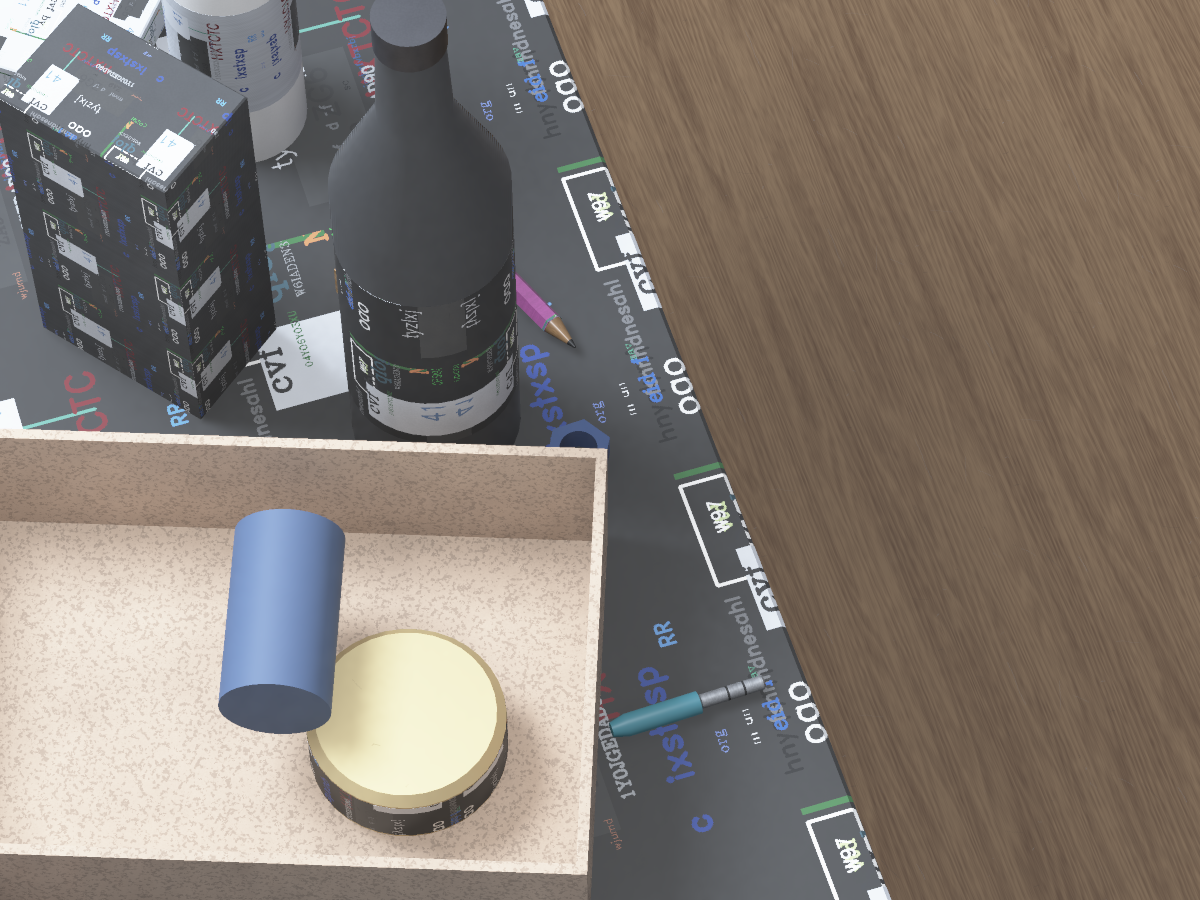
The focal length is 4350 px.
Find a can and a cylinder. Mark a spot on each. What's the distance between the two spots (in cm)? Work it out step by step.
Can: at (410, 733), depth ≈ 182.9 cm
Cylinder: at (282, 622), depth ≈ 180.9 cm
Difference across the image ≈ 7.1 cm
Depth difference = 182.9 - 180.9 = 2.0 cm
Total distance = √(difference across the image² + depth difference²) = √(7.1² + 2.0²) = 7.4 cm
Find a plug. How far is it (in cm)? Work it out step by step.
Position in the image: (680, 708)
Edge pixels: (610, 730), (764, 681)
Size in the image = √((764 - 610)² + (730 - 681)²) = 162 px
Real size ≈ 7.0 cm
Depth = focal length × real size / size in the image = 4350 × 7.0 / 162 = 188.0 cm
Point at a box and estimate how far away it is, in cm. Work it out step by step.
Position in the image: (139, 209)
Edge pixels: (22, 225), (259, 195)
Size in the image = √((259 - 22)² + (225 - 195)²) = 239 px
Real size ≈ 10.8 cm
Depth = focal length × real size / size in the image = 4350 × 10.8 / 239 = 196.6 cm
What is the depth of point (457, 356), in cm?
184.3
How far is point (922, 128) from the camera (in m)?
3.167
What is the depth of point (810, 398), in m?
3.050
